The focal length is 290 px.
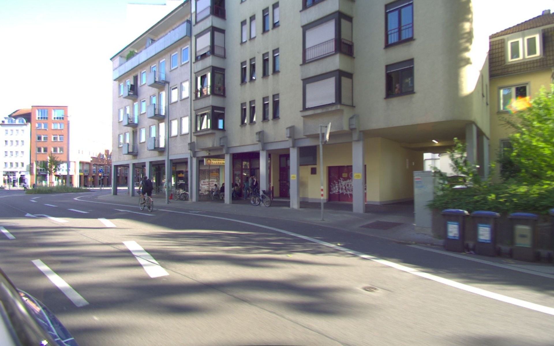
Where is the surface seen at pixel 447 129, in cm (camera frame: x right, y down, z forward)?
(764, -181, 1261)

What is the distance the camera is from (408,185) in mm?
18322

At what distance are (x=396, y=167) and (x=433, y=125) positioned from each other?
5268 millimetres

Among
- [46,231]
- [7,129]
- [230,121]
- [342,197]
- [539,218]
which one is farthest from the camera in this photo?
[7,129]

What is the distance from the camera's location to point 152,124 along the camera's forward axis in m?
27.0

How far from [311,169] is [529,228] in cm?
1264

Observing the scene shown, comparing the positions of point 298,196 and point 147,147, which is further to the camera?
point 147,147

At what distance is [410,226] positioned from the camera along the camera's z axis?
10007 millimetres

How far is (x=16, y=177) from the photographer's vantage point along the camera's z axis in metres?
79.4

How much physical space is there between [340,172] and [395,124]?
17.3 feet

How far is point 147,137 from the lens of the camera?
1087 inches

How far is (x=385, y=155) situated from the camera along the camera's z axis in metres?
15.5

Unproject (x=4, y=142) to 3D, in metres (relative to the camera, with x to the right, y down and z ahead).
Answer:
(-73.68, -7.89, 79.13)

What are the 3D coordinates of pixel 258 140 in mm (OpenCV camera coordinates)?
(-852, -1801, 16925)

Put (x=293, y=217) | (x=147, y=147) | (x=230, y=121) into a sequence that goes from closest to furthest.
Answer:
(x=293, y=217), (x=230, y=121), (x=147, y=147)

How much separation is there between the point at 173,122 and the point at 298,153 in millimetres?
13594

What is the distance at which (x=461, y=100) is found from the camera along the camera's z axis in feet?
35.4

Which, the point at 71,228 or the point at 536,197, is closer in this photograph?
the point at 536,197

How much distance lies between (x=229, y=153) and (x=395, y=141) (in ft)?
34.1

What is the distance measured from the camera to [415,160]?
19588mm

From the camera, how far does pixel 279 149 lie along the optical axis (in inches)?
648

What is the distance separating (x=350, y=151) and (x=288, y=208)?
4.71m

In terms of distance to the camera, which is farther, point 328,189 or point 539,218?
point 328,189
